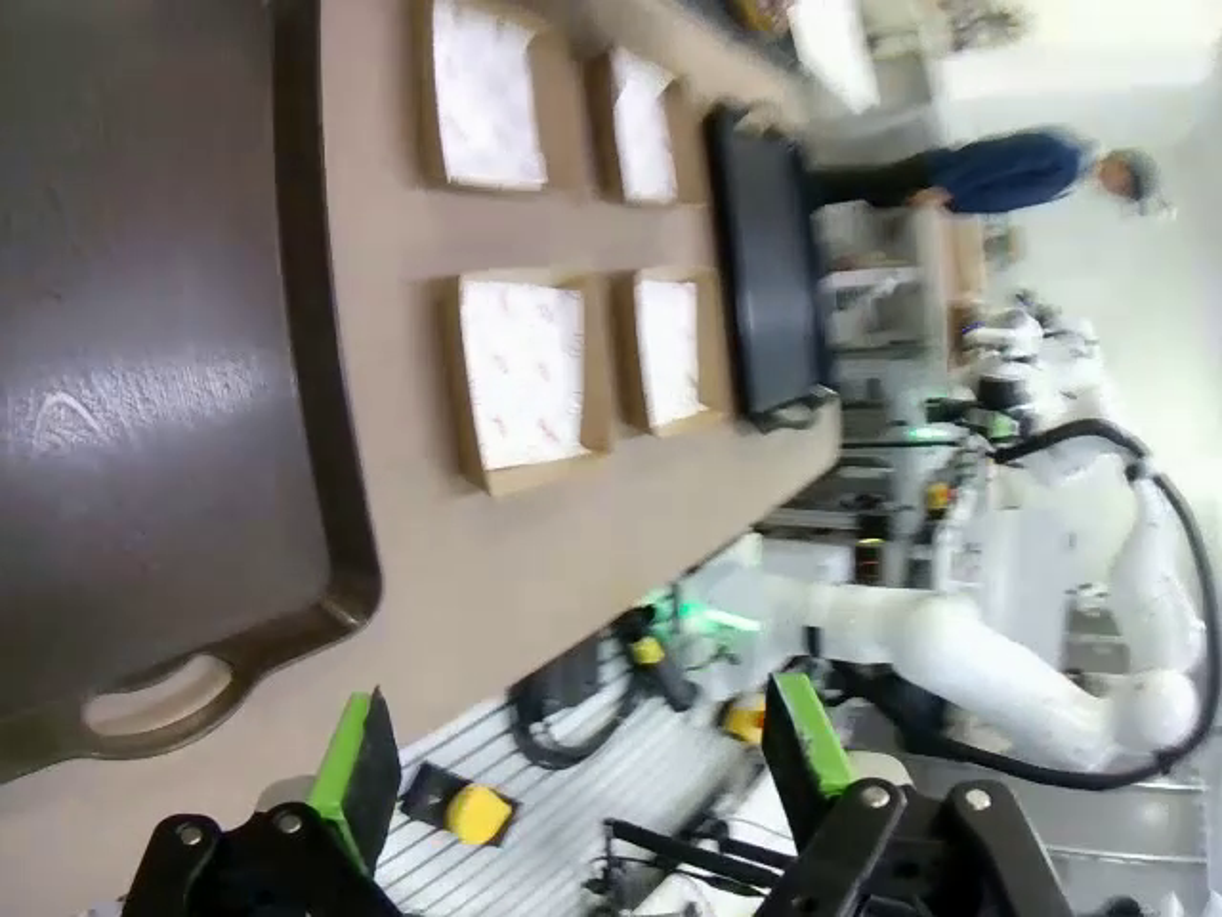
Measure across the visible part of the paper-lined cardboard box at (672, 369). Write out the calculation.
Physical size ≈ 15.6 cm
Endpoints: (662, 268), (679, 433)
Size in pixels = sqrt((679 - 662)^2 + (433 - 268)^2) = 166 px
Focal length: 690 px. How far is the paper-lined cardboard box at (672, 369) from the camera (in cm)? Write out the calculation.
Depth = focal length * physical size / size in pixels = 690 * 15.6 / 166 = 64.8 cm
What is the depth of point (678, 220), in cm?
68.6
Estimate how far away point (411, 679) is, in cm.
42.6
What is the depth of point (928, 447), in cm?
230.8
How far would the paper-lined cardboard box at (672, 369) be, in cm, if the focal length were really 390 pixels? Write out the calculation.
Depth = focal length * physical size / size in pixels = 390 * 15.6 / 166 = 36.7 cm
